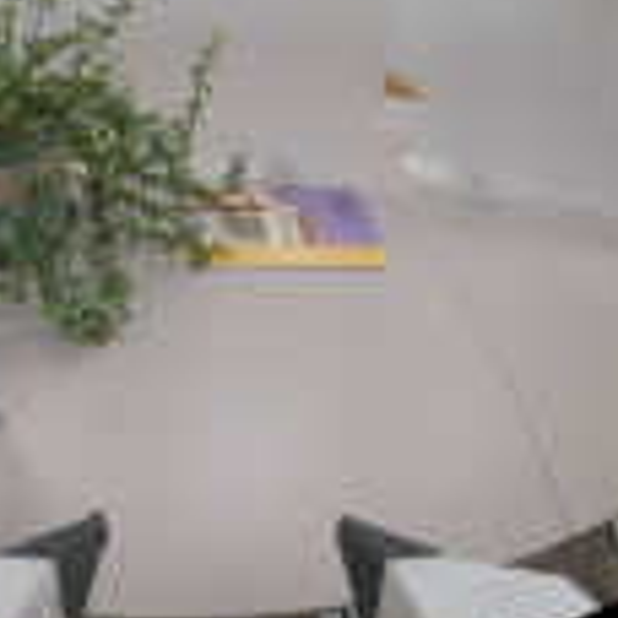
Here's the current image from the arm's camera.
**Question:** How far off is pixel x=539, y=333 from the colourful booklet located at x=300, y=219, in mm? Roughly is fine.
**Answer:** 344 mm.

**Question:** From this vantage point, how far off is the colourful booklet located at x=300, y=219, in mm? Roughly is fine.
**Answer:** 622 mm.

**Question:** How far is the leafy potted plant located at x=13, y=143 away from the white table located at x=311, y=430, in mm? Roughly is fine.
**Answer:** 381 mm.

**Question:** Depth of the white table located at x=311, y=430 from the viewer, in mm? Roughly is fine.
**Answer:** 386 mm.

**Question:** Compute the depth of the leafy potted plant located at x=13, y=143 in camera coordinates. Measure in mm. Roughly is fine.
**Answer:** 365 mm.

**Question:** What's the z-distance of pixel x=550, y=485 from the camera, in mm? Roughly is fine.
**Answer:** 378 mm.

